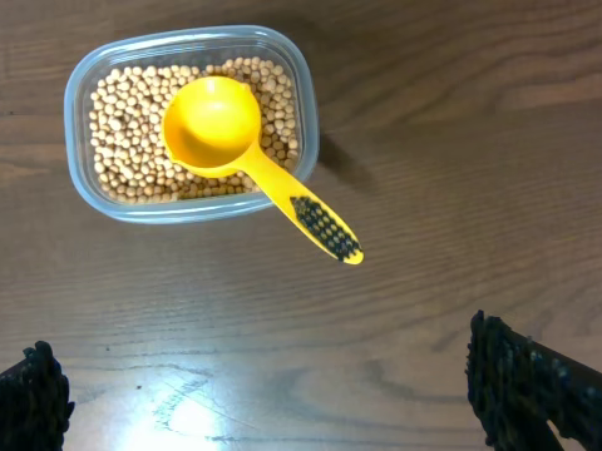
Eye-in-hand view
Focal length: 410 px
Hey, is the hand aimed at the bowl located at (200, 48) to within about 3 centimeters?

Nope.

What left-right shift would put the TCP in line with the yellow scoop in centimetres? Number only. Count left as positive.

2.7

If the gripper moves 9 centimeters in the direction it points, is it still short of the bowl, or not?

Yep.

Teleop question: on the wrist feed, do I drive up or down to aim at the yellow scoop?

up

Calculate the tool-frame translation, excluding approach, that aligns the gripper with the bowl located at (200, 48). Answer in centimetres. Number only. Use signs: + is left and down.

(3.5, -6.5)

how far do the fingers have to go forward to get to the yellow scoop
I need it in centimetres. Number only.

20.0

